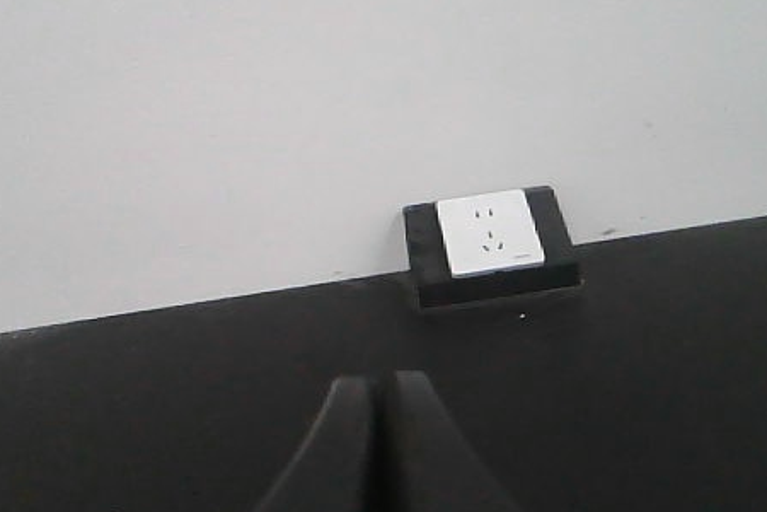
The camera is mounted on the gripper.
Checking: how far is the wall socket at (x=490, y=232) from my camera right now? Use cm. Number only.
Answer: 76.7
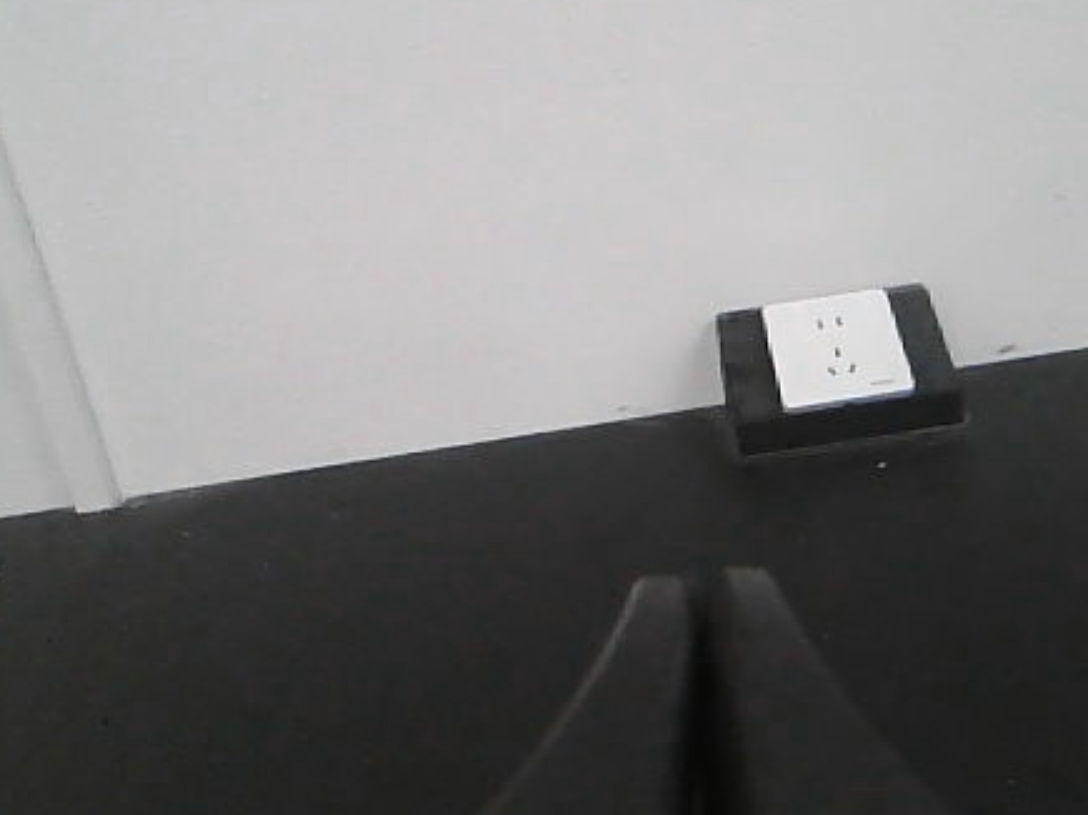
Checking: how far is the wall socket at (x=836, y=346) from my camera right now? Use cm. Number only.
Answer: 79.7
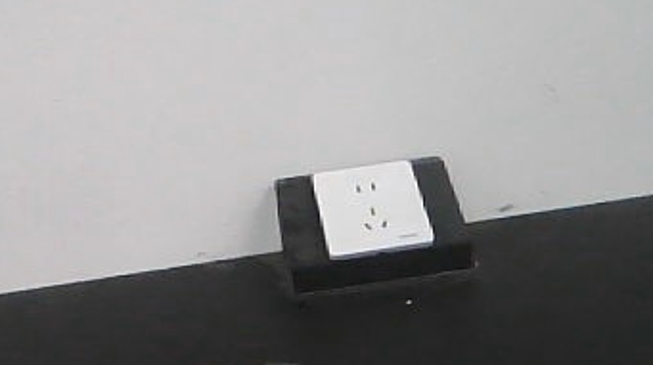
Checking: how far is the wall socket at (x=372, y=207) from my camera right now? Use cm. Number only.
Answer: 76.6
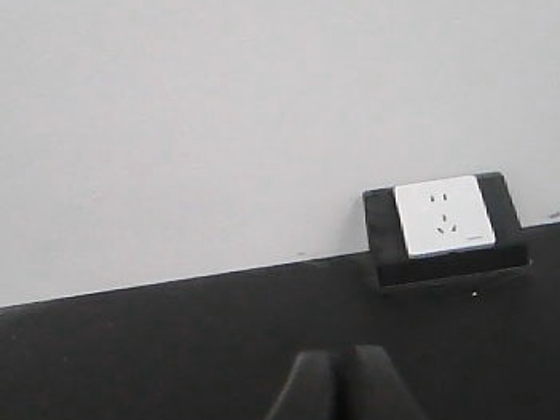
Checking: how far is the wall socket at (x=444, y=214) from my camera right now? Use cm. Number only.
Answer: 76.8
